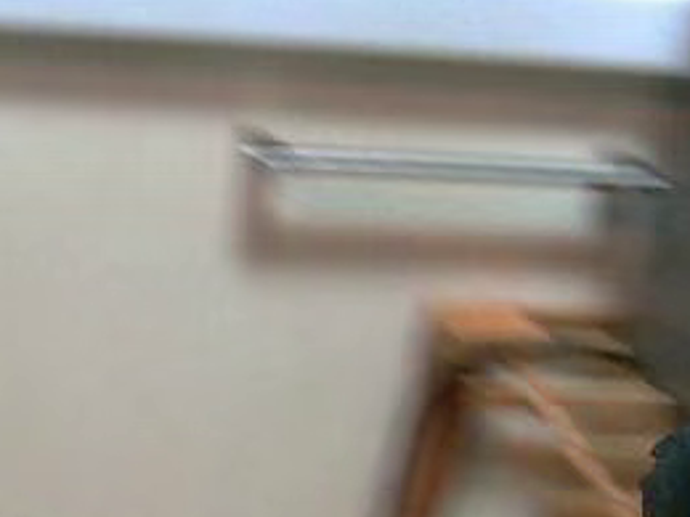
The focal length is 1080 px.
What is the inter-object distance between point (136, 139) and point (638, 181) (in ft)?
0.775

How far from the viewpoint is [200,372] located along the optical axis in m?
0.555

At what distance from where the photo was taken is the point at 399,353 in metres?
0.575

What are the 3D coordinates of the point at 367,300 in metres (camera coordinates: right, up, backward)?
(0.011, -0.023, -0.556)

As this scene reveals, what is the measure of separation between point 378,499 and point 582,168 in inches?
8.61

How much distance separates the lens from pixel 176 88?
489 mm

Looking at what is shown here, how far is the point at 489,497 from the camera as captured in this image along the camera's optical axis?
61.4 cm

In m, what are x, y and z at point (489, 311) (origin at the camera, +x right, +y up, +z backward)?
(0.073, -0.028, -0.561)

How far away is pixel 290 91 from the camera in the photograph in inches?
19.70

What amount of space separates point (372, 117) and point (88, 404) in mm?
206

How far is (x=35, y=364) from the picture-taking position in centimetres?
53.4

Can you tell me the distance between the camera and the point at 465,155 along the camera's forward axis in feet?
1.749

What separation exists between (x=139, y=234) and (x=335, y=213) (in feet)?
0.314

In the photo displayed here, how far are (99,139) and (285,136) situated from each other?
86 mm

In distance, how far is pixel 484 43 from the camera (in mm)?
501

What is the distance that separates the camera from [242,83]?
49.4 centimetres

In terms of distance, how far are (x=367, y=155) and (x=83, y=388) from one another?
18.7cm

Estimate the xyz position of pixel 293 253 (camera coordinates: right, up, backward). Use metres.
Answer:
(-0.026, 0.002, -0.536)
